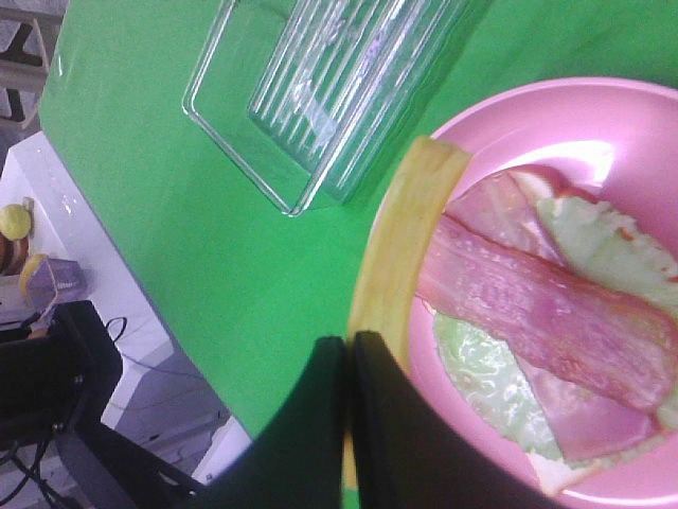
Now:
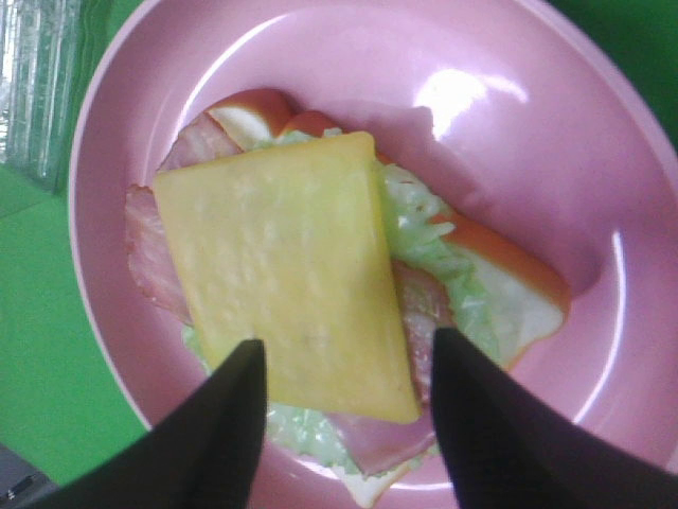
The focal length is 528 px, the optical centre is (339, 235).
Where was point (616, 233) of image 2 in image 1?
out of view
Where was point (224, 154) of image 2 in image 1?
[516, 204]
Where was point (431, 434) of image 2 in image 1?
[637, 437]
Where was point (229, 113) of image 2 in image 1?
[523, 176]
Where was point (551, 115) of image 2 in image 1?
out of view
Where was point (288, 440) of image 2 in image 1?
[498, 421]
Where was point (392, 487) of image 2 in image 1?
[566, 490]
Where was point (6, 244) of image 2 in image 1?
[287, 233]
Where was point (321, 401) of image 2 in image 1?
[542, 394]
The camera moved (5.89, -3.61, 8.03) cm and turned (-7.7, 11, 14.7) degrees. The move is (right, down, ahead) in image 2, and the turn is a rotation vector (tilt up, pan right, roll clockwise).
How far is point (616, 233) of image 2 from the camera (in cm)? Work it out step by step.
Same point in image 1: out of view, so can't triangulate
Depth ≈ 14.0 cm
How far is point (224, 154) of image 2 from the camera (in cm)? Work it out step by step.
Same point in image 1: (516, 204)
Lens distortion: small
With the camera's turn undone = (516, 204) rotated by (7.7, -11, -14.7) degrees = (390, 105)
Shift in x = 390 − 224 = 166 px
Pixels from centre = 390 − 339 = 51 px
Depth = (focal length × move right − pixels from centre × move ahead) / shift = (528 × 5.89 − 51 × 8.03) / 166 = (3109.92 − 409.53) / 166 = 2700.39 / 166 = 16.3 cm
